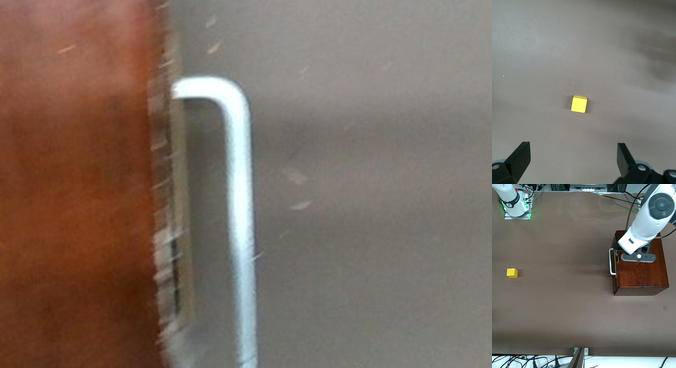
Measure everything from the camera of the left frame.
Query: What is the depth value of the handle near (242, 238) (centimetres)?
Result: Approximately 50.9 centimetres.
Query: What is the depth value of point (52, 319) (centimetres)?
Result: Approximately 28.4 centimetres.
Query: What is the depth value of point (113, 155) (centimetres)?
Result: Approximately 26.7 centimetres.
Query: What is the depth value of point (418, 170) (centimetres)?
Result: Approximately 51.4 centimetres.
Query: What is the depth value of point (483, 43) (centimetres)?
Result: Approximately 49.4 centimetres.
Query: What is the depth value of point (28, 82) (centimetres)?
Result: Approximately 25.5 centimetres.
